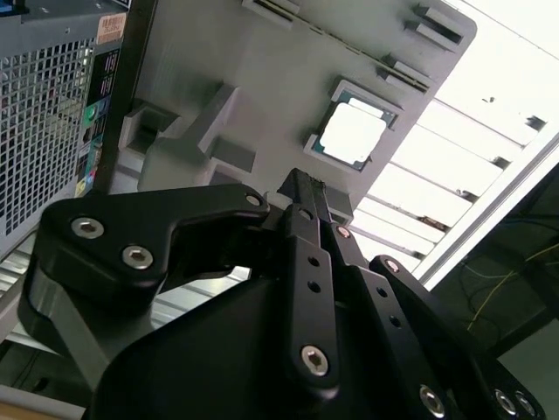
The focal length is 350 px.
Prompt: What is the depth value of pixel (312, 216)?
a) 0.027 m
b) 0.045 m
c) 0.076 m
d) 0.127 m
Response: d

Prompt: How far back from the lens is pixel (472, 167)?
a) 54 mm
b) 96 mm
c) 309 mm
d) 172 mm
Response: c

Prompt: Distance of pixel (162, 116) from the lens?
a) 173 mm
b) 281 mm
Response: b

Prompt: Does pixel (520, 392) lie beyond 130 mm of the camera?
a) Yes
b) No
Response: b

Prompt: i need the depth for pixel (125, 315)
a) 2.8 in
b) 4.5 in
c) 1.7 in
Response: a

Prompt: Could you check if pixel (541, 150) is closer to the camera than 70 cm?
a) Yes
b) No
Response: a

